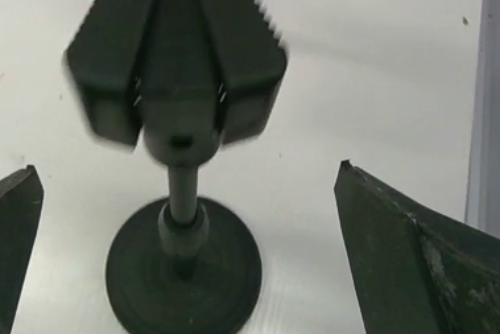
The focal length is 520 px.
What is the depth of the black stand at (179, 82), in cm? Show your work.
Physical size ≈ 3.5 cm
Edges: (72, 77), (277, 87)
Size in the image = √((277 - 72)² + (87 - 77)²) = 205 px
Distance = focal length · physical size / size in the image = 520 · 3.5 / 205 = 8.9 cm
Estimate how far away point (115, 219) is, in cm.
38.6
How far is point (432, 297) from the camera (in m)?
0.087
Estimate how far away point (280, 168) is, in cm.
40.8
